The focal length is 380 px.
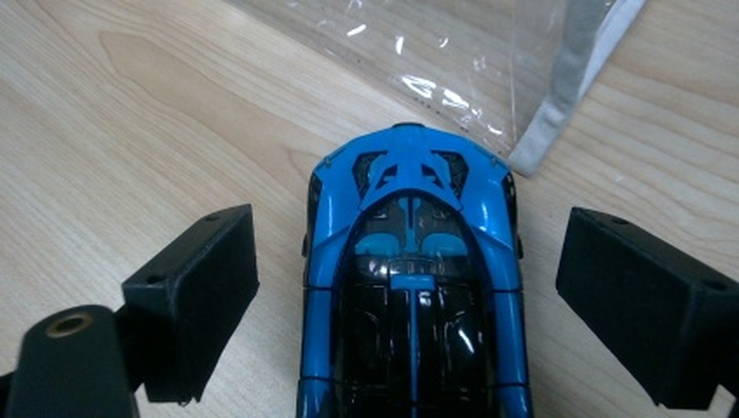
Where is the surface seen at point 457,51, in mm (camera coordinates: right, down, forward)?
(40, -71, 171)

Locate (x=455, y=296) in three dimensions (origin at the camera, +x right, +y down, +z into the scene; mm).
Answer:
(23, 24, 102)

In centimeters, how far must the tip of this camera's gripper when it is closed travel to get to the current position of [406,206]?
1.1

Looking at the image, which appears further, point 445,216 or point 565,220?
point 565,220

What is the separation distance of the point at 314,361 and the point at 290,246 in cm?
5.0

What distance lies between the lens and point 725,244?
13.1 cm

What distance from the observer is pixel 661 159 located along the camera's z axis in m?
0.144

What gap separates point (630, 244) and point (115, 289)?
0.536 feet

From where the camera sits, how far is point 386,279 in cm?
10.6

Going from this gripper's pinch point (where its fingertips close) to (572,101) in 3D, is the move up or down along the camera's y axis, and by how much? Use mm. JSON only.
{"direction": "up", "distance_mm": 40}

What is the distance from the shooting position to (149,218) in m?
0.152

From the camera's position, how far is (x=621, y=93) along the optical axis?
0.156 metres

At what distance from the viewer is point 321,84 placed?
0.170 metres

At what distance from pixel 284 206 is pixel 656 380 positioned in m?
0.122

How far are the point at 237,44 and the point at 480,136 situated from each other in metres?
0.123

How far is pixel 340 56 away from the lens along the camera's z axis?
17.5 cm

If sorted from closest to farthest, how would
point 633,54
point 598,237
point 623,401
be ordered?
point 598,237
point 623,401
point 633,54

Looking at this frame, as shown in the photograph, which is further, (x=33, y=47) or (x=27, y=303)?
(x=33, y=47)

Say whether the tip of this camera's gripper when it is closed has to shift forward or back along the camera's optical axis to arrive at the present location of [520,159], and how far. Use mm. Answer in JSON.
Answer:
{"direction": "forward", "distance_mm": 30}

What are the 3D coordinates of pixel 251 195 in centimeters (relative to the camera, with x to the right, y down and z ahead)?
(-4.7, -0.5, 15.2)

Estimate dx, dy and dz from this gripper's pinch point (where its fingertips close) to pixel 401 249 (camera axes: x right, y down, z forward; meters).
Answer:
(0.001, 0.006, 0.002)

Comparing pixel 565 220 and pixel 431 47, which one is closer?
pixel 565 220

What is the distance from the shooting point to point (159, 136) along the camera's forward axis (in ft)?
0.544

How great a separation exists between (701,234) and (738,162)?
0.034 metres

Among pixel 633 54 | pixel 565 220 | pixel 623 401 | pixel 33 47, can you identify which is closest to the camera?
pixel 623 401

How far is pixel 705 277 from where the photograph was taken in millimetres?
63

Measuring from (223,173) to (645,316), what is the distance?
145 millimetres
